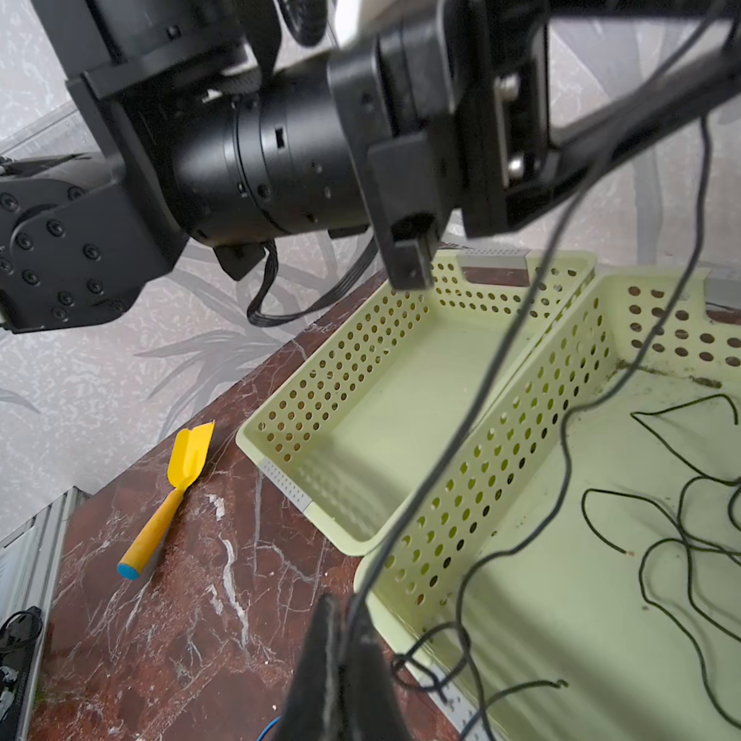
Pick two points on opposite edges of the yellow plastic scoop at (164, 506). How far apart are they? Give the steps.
Actual span ≈ 19.8 cm
Endpoints: (132, 578), (202, 424)
Apparent span = sqrt((202 - 132)^2 + (578 - 424)^2) = 169 px
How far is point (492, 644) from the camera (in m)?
0.259
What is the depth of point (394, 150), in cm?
10.3
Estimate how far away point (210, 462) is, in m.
0.551
